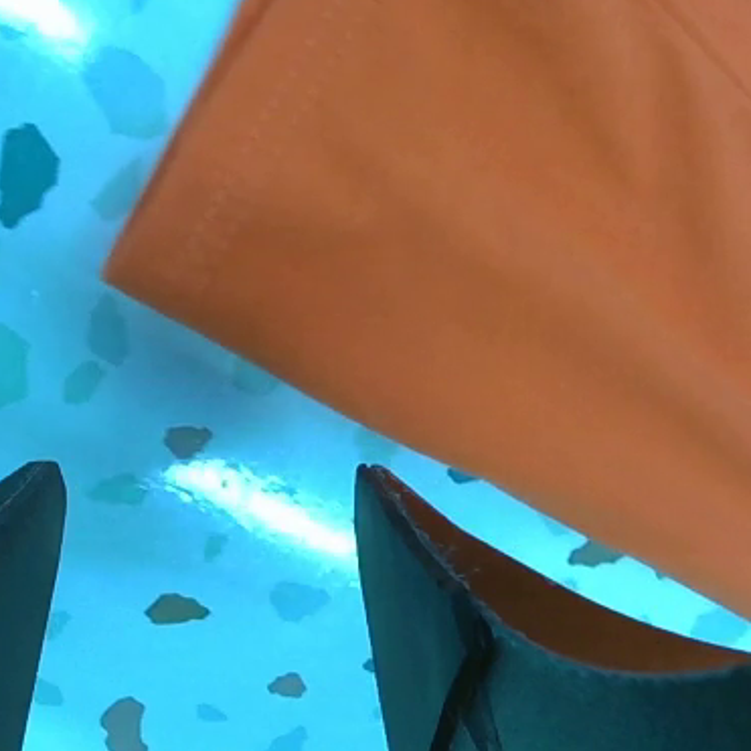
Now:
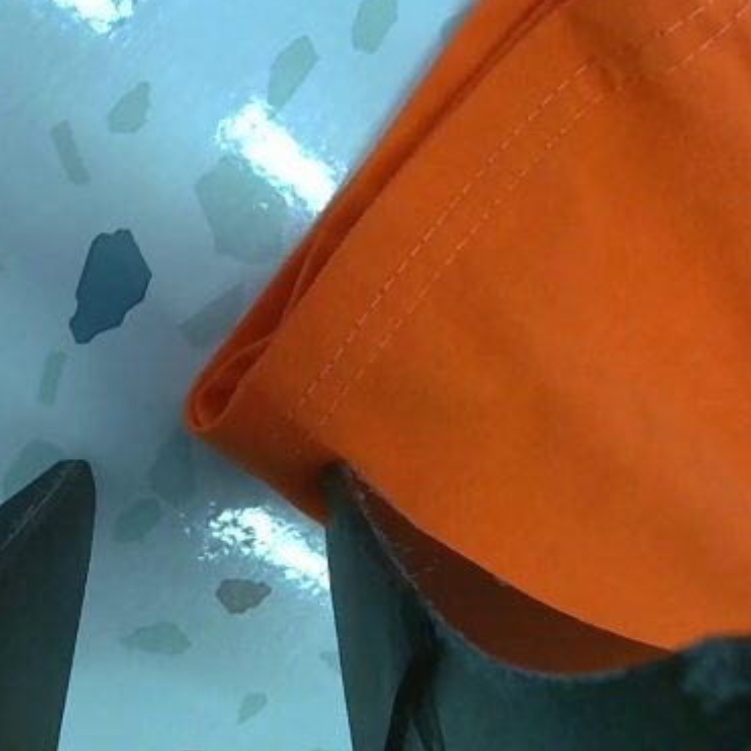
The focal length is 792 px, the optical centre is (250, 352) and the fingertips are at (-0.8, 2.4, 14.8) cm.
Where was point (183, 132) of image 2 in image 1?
[65, 33]
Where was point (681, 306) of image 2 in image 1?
[526, 125]
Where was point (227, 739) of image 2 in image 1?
[198, 579]
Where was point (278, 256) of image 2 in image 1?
[165, 129]
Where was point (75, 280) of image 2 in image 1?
out of view
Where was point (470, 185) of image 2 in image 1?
[314, 40]
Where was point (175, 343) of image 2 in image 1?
[88, 217]
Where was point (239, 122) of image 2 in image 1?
[112, 17]
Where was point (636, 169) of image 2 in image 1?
[459, 7]
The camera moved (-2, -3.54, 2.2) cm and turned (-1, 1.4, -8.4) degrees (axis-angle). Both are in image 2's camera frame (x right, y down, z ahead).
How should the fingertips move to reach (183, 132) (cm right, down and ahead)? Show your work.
In image 1: (65, 33)
Lens distortion: small
Corrected for the turn = (65, 33) rotated by (1, -1.4, 8.4) degrees = (93, -10)
Disparity in y = -10 - 132 = -142 px
Pixels from centre = -10 - 352 = -362 px
Depth = (focal length * move down - pixels from centre * move ahead) / disparity = (792 * (-3.54) - (-362) * 2.2) / (-142) = (-2803.68 - (-796.4)) / (-142) = -2007.28 / (-142) = 14.1 cm
Right of the camera = (x - centre x) * depth / focal length = (183 - 250) * 14.1 / 792 = -1.2 cm
Down from the camera = (y - centre y) * depth / focal length = (132 - 352) * 14.1 / 792 = -3.9 cm
From the fingertips = (right, down, depth) - fingertips = (-1.2, -3.9, 14.1) - (-0.8, 2.4, 14.8) = (-0.4, -6.3, -0.7) cm
Is that point where the fingertips would close? no
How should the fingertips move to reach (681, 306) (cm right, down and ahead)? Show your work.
In image 1: (526, 125)
Lens distortion: small
Corrected for the turn = (526, 125) rotated by (1, -1.4, 8.4) degrees = (537, 153)
Disparity in y = 153 - 306 = -153 px
Pixels from centre = 153 - 352 = -199 px
Depth = (focal length * move down - pixels from centre * move ahead) / disparity = (792 * (-3.54) - (-199) * 2.2) / (-153) = (-2803.68 - (-437.8)) / (-153) = -2365.88 / (-153) = 15.5 cm
Right of the camera = (x - centre x) * depth / focal length = (681 - 250) * 15.5 / 792 = 8.4 cm
Down from the camera = (y - centre y) * depth / focal length = (306 - 352) * 15.5 / 792 = -0.9 cm
From the fingertips = (right, down, depth) - fingertips = (8.4, -0.9, 15.5) - (-0.8, 2.4, 14.8) = (9.2, -3.3, 0.7) cm
Is that point where the fingertips would close? no
